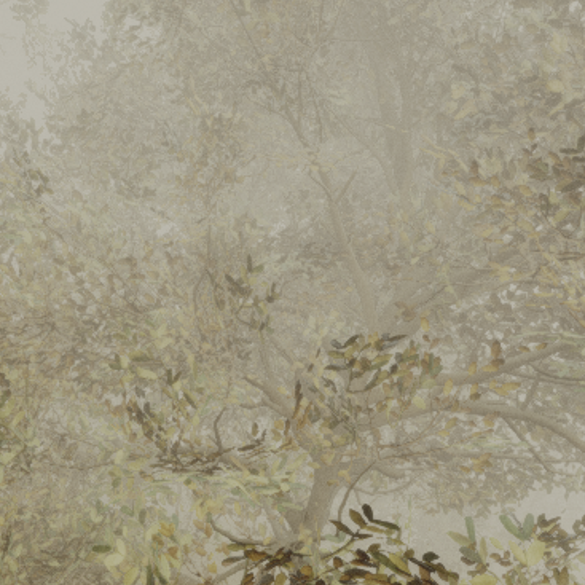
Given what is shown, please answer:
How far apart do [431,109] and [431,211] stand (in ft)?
5.52

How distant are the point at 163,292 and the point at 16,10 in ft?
23.6

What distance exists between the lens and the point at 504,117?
6.44 meters

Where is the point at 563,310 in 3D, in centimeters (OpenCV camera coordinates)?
(399, 26, 815)

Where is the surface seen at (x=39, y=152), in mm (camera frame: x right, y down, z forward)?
(-4474, -2458, 8498)

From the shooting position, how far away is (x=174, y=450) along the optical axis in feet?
16.6

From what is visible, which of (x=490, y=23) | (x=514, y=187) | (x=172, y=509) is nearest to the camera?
(x=514, y=187)

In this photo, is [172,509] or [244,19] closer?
[244,19]

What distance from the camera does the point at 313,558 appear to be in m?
3.90

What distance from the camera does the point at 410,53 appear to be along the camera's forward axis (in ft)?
26.2

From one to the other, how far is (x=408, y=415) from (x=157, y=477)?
402 inches

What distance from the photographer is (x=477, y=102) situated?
7908mm

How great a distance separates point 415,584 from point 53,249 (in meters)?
6.72

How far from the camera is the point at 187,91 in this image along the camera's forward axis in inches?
303

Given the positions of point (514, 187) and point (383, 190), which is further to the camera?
point (383, 190)

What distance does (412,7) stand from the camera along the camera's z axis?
7105 mm

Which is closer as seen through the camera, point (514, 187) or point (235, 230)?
point (514, 187)

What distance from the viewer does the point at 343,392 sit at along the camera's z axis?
5.07 m

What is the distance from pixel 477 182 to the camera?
4.73m

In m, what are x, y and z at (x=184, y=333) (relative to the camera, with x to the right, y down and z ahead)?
(-1.30, 0.49, 5.87)

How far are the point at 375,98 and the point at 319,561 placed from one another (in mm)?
8764

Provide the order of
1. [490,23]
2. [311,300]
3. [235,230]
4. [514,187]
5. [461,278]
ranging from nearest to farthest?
1. [514,187]
2. [490,23]
3. [461,278]
4. [235,230]
5. [311,300]

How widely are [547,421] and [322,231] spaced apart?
15.6ft
